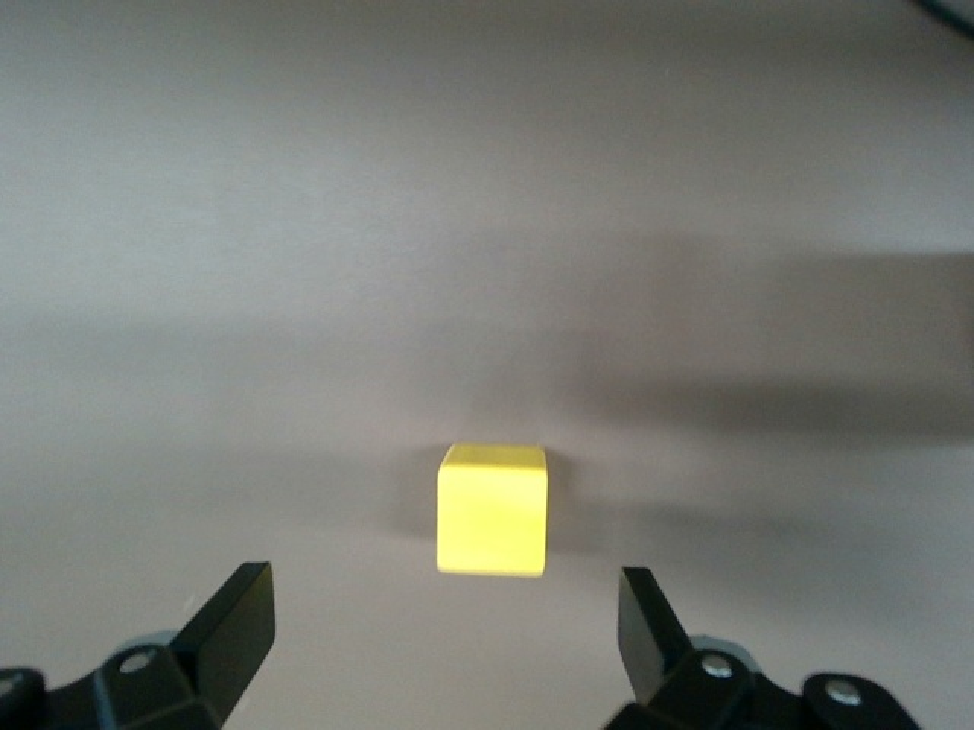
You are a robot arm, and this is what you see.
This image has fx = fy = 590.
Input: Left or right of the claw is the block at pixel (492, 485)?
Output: right
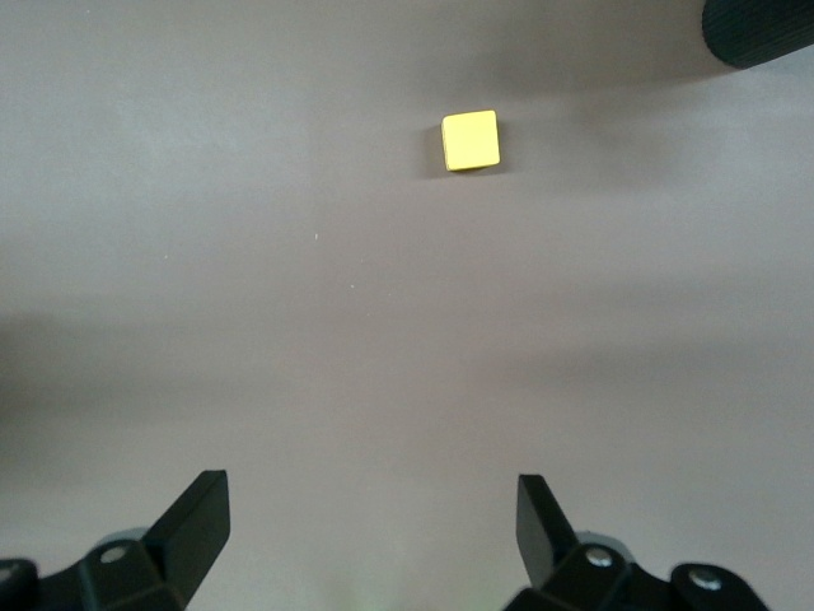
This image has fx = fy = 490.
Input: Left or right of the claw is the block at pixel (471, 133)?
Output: right
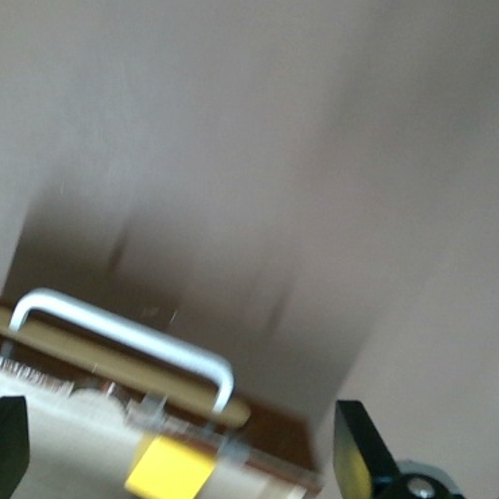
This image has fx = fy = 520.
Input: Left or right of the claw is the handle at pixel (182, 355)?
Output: left
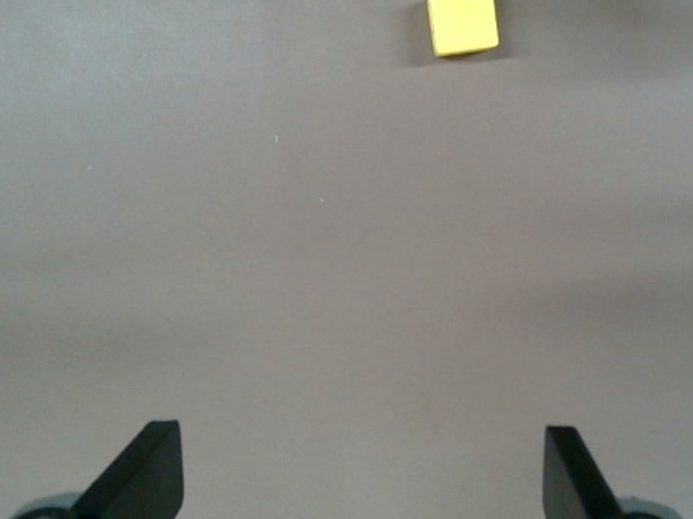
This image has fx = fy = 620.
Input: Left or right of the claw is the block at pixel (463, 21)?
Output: right
